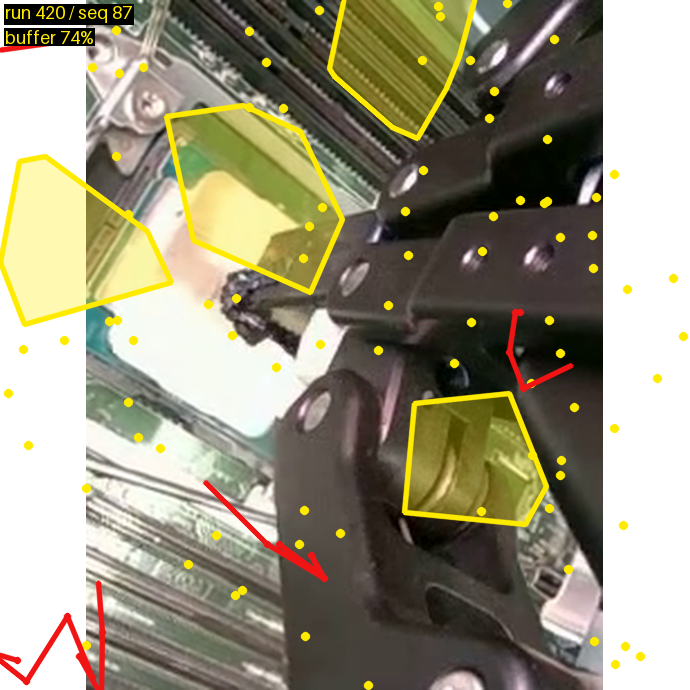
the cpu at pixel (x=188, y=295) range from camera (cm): 17.4
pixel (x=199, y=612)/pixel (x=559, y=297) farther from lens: pixel (x=199, y=612)
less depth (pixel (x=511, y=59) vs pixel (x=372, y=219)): pixel (x=511, y=59)
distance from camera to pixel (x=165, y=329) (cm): 17.1
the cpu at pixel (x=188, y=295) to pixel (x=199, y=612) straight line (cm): 6.4
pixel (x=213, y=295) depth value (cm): 17.7
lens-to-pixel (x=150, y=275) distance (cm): 17.0
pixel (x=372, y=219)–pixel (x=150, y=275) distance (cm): 5.1
